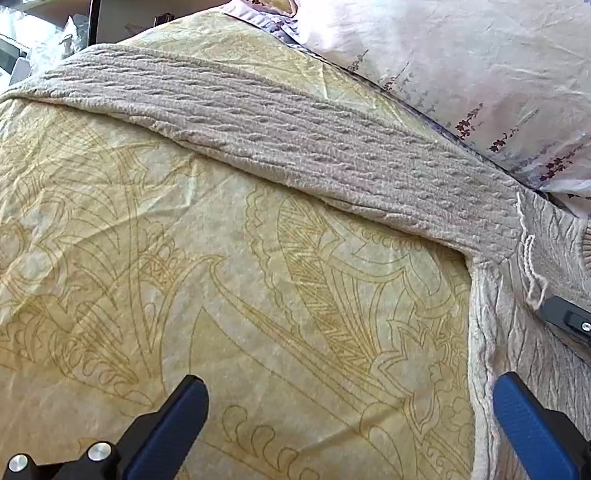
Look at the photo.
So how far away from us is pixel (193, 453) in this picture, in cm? 10.9 cm
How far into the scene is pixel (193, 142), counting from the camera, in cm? 19.4 cm
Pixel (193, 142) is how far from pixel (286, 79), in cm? 13.8 cm
